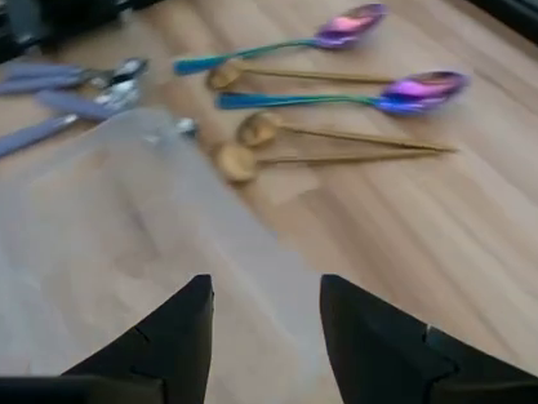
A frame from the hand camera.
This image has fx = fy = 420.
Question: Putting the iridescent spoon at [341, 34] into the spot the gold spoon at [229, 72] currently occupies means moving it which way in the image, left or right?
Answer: left

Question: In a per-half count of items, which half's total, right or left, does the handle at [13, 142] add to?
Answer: left

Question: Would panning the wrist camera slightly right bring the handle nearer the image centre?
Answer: no

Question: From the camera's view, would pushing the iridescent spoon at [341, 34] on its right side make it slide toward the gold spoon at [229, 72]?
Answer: yes

